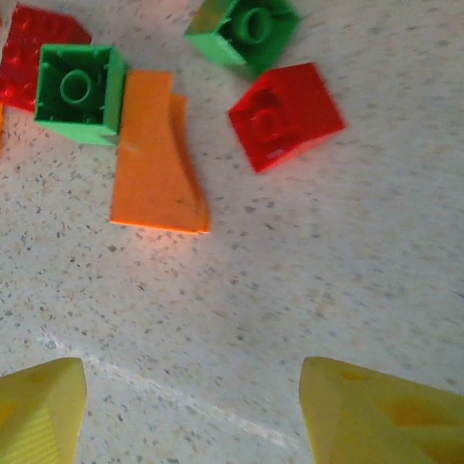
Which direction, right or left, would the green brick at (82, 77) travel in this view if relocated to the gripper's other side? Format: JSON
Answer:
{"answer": "right"}
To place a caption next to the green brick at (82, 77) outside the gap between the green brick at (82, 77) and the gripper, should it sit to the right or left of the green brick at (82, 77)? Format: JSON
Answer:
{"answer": "left"}
